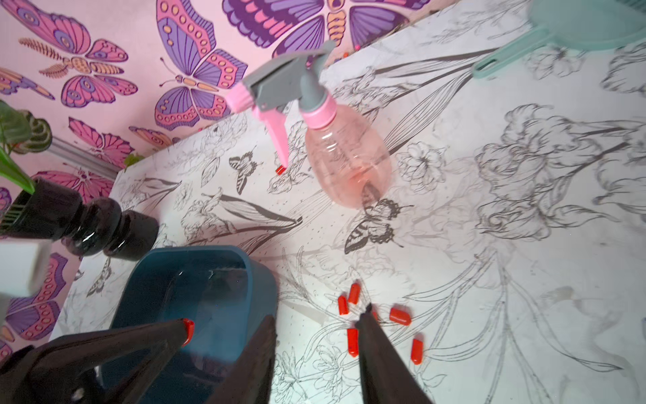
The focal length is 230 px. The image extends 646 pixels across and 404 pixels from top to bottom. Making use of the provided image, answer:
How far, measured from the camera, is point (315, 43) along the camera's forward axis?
426 millimetres

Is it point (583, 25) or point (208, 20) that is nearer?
point (583, 25)

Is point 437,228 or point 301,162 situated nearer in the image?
point 437,228

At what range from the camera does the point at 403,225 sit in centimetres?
25.2

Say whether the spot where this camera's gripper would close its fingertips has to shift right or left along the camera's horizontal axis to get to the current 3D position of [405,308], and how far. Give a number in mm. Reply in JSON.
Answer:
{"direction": "right", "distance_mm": 86}

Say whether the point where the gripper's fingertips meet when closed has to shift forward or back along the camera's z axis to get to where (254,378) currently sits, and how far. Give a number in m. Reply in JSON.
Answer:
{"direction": "back", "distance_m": 0.031}

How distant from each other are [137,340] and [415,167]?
11.61 inches

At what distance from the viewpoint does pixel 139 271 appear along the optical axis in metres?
0.345

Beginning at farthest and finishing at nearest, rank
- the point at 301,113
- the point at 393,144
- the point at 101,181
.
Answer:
the point at 101,181
the point at 393,144
the point at 301,113

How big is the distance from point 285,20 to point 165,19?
0.208 meters

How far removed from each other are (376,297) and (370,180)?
0.114m

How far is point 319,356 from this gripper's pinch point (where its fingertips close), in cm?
17.9

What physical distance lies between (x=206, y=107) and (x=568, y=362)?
2.175ft

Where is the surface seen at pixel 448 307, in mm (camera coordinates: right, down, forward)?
(120, 93, 207)

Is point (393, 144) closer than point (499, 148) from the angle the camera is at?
No

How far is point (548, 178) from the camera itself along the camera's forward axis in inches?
8.25

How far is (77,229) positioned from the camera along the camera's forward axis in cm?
37.6

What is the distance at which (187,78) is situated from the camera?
484 mm

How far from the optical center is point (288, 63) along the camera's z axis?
0.156 m

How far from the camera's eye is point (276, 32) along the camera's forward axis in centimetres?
41.0

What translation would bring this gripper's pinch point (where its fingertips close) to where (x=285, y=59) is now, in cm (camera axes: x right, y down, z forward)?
(-2.2, -13.8, 5.8)

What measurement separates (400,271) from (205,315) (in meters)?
0.278

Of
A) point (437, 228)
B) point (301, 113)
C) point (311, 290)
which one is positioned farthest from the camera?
point (311, 290)

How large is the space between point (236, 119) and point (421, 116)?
37.9 cm

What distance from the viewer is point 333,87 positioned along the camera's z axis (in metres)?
0.393

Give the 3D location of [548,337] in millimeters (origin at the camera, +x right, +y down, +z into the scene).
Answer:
(176, 99, 172)

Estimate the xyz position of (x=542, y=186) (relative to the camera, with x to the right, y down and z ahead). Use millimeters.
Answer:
(208, -10, 209)
